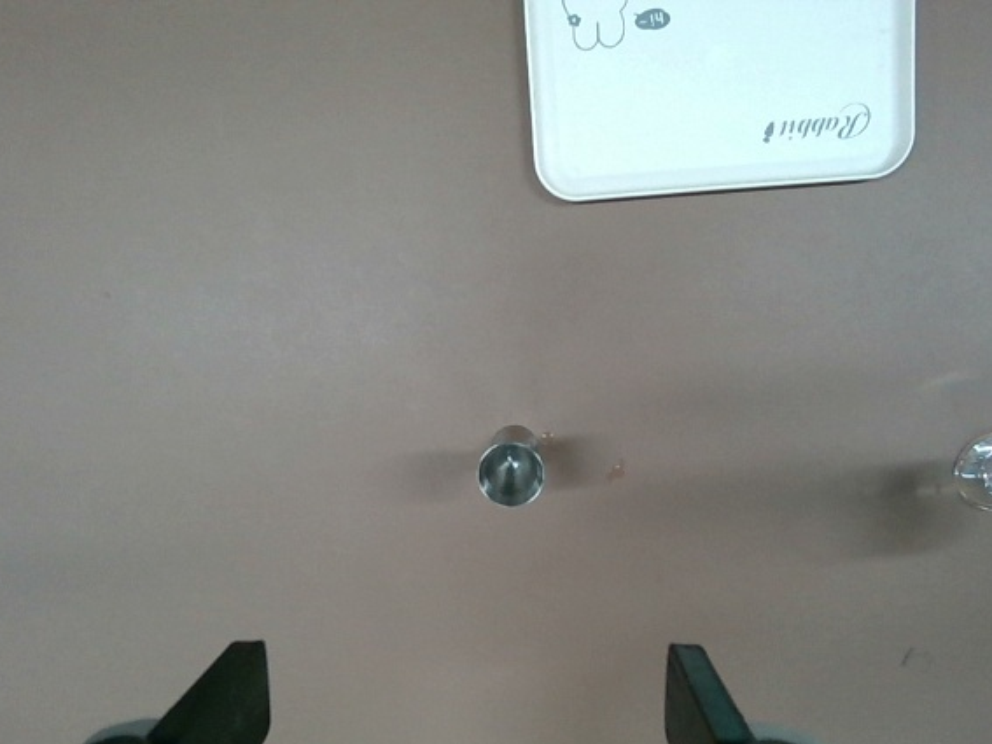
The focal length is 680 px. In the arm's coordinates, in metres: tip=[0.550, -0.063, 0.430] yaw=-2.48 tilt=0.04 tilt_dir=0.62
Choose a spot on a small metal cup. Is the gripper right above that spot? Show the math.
Small metal cup: pixel (513, 473)
Where the gripper would land: (511, 476)
Gap right in the image ~ 0.001 m
Gap up in the image ~ 0.002 m
Image right, in the arm's axes = (cos(yaw), sin(yaw)) = (cos(-2.48), sin(-2.48)) = (-0.789, -0.614)
Image up, in the arm's axes = (-sin(yaw), cos(yaw)) = (0.614, -0.789)
Move = gap right * image right + gap up * image up = 0.001 * (-0.789, -0.614) + 0.002 * (0.614, -0.789) = (0.000, -0.002) m
New position = tip + move = (0.550, -0.063) + (0.000, -0.002) = (0.550, -0.065) m
Length of the move = sqrt(0.000**2 + (-0.002)**2) = 0.002 m
Lined up (within 0.02 m)? 0.002 < 0.02, so yes
